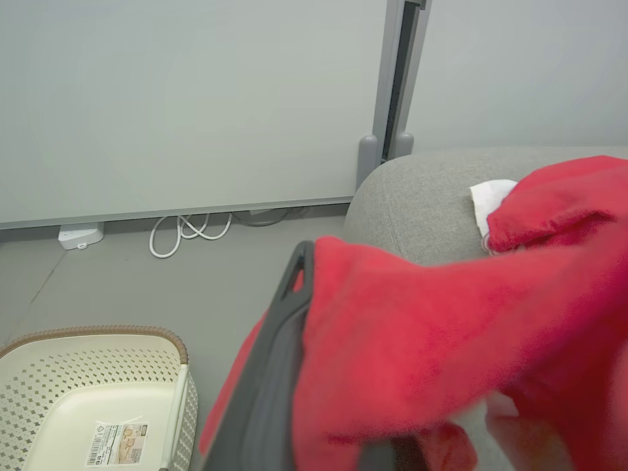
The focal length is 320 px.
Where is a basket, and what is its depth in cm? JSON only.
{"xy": [86, 400], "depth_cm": 51.2}
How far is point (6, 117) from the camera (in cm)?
57.0
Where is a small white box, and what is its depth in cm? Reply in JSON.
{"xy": [77, 234], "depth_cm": 77.2}
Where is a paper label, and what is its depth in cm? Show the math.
Location: (118, 442)
Edges: (90, 446), (145, 443)
Apparent size = √((145 − 90)² + (446 − 443)²) = 55 px
Actual size ≈ 8.4 cm
Distance from the camera = focal length × actual size / apparent size = 320 × 8.4 / 55 = 48.9 cm
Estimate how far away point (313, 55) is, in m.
0.559
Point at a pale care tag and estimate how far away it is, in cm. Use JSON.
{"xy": [490, 191], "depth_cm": 30.5}
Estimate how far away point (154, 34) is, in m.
0.510
